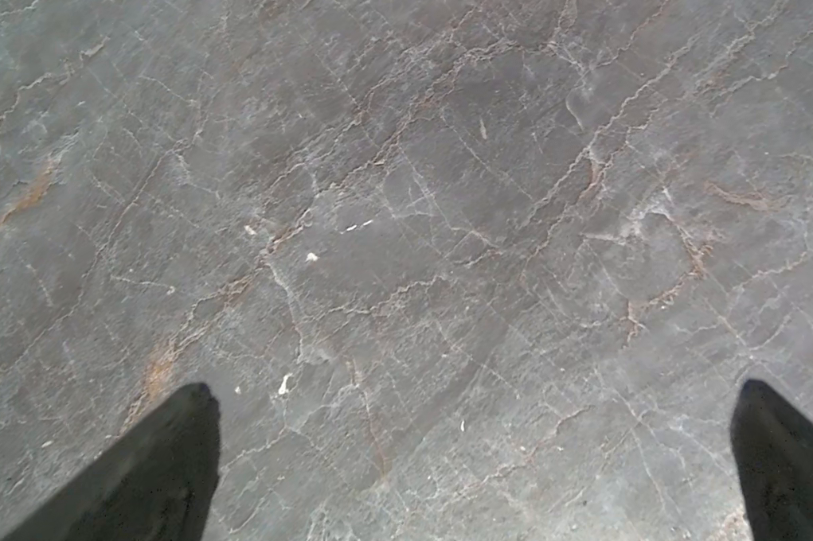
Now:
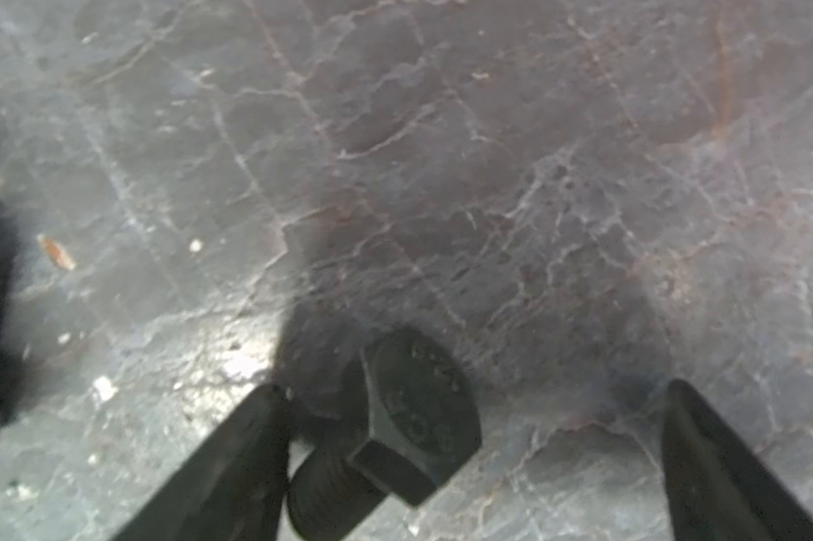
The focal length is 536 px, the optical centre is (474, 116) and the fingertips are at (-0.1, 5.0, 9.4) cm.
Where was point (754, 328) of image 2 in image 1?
out of view
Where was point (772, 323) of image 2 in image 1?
out of view
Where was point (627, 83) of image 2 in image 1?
[340, 466]
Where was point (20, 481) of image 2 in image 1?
out of view
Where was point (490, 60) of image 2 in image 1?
[284, 470]
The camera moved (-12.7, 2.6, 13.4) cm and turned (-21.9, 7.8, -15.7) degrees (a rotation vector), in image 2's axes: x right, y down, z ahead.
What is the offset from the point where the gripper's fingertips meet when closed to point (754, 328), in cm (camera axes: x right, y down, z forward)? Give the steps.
Match in image 1: out of view, so can't triangulate
Depth by eye ≈ 9.6 cm
Right of the camera ≈ 5.0 cm
Down from the camera ≈ 3.6 cm
From the fingertips = (right, down, depth) - fingertips = (5.0, 3.6, 9.6) - (-0.1, 5.0, 9.4) = (5.1, -1.4, 0.2) cm
Between the fingers? no
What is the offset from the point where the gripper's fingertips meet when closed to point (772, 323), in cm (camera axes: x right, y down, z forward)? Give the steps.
Match in image 1: out of view, so can't triangulate
Depth by eye ≈ 9.6 cm
Right of the camera ≈ 5.4 cm
Down from the camera ≈ 3.5 cm
From the fingertips = (right, down, depth) - fingertips = (5.4, 3.5, 9.6) - (-0.1, 5.0, 9.4) = (5.5, -1.5, 0.2) cm
Between the fingers? no
